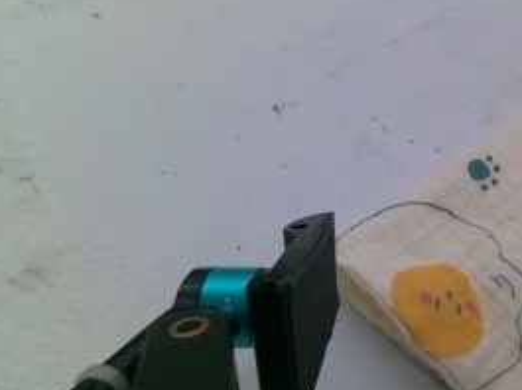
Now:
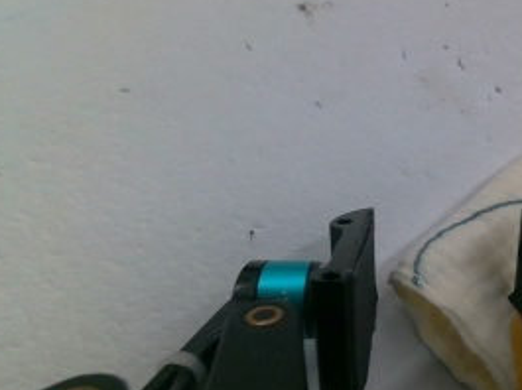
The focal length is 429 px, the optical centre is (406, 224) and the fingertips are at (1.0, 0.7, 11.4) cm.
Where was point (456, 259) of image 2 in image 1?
[361, 239]
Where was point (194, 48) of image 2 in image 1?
[204, 142]
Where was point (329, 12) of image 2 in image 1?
[293, 108]
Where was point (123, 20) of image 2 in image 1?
[162, 132]
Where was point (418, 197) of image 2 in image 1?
[350, 216]
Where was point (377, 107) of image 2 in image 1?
[323, 163]
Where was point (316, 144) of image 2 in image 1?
[282, 191]
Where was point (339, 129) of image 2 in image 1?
[297, 180]
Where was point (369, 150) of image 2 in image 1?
[317, 191]
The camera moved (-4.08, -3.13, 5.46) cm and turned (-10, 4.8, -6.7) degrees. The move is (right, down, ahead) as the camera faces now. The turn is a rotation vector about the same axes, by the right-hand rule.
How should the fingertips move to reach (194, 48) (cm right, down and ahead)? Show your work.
Same point in image 1: (204, 142)
Lens distortion: small
Corrected for the turn = (204, 142) rotated by (10, -4.8, 6.7) degrees = (162, 27)
Disparity in x = 162 - 194 = -32 px
Pixels from centre = 162 - 406 = -244 px
Depth = (focal length · move right - pixels from centre · move ahead) / disparity = (429 · (-4.08) - (-244) · 5.46) / (-32) = (-1750.32 - (-1332.24)) / (-32) = -418.08 / (-32) = 13.1 cm
Right of the camera = (x - centre x) · depth / focal length = (194 - 406) · 13.1 / 429 = -6.5 cm
Down from the camera = (y - centre y) · depth / focal length = (48 - 224) · 13.1 / 429 = -5.4 cm
From the fingertips = (right, down, depth) - fingertips = (-6.5, -5.4, 13.1) - (1.0, 0.7, 11.4) = (-7.5, -6.1, 1.7) cm
Between the fingers? no
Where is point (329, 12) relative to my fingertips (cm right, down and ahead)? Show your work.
Same point in image 1: (293, 108)
Lens distortion: small
Corrected for the turn = (293, 108) rotated by (10, -4.8, 6.7) degrees = (265, 2)
Disparity in x = 265 - 329 = -64 px
Pixels from centre = 265 - 406 = -141 px
Depth = (focal length · move right - pixels from centre · move ahead) / disparity = (429 · (-4.08) - (-141) · 5.46) / (-64) = (-1750.32 - (-769.86)) / (-64) = -980.46 / (-64) = 15.3 cm
Right of the camera = (x - centre x) · depth / focal length = (329 - 406) · 15.3 / 429 = -2.7 cm
Down from the camera = (y - centre y) · depth / focal length = (12 - 224) · 15.3 / 429 = -7.6 cm
From the fingertips = (right, down, depth) - fingertips = (-2.7, -7.6, 15.3) - (1.0, 0.7, 11.4) = (-3.7, -8.3, 3.9) cm
Between the fingers? no
